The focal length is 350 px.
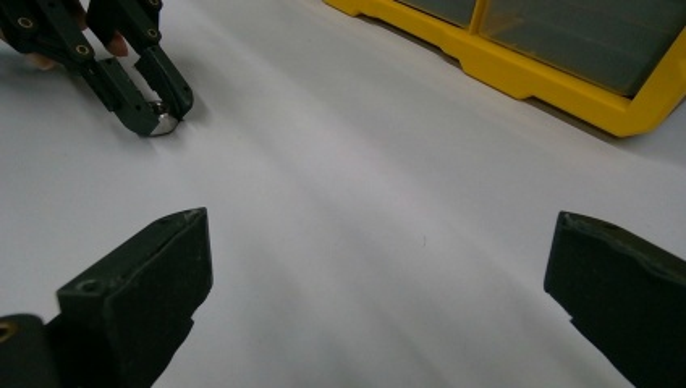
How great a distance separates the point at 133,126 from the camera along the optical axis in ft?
0.675

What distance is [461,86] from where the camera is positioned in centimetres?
26.4

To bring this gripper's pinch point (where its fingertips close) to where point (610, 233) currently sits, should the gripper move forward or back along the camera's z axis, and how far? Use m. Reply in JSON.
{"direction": "back", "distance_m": 0.043}

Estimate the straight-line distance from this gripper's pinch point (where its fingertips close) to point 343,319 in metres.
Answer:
0.052

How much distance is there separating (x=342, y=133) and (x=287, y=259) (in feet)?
0.318

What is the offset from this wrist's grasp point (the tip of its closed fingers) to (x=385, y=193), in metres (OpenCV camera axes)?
(0.014, -0.007, 0.075)

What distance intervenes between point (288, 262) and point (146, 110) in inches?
4.95

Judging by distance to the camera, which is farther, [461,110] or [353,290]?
[461,110]

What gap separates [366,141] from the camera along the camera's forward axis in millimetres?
217

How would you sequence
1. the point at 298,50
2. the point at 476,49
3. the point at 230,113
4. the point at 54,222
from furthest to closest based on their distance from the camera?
the point at 298,50
the point at 476,49
the point at 230,113
the point at 54,222

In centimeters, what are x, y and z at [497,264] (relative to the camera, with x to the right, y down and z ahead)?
(7.0, 3.2, 15.8)

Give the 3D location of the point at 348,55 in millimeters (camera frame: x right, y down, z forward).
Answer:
(5, -117, 296)

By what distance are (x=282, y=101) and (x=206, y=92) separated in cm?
5.7

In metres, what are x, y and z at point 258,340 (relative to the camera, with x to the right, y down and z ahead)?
(-0.032, 0.056, 0.134)

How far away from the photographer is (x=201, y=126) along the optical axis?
8.89 inches

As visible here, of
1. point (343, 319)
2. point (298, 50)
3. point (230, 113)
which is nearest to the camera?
point (343, 319)

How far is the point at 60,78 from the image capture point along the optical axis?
0.873 feet

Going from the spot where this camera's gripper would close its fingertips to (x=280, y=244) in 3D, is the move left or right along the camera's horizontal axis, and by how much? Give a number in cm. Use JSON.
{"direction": "left", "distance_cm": 3.8}

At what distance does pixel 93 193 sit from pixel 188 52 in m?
0.164

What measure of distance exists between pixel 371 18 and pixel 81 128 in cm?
27.1

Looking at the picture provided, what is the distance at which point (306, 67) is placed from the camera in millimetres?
282

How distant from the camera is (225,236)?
0.167m

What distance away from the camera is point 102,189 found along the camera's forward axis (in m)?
0.187

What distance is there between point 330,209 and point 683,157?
8.50 inches

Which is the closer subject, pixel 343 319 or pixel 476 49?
pixel 343 319

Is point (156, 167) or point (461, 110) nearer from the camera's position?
point (156, 167)

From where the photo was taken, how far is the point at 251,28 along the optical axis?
0.333m
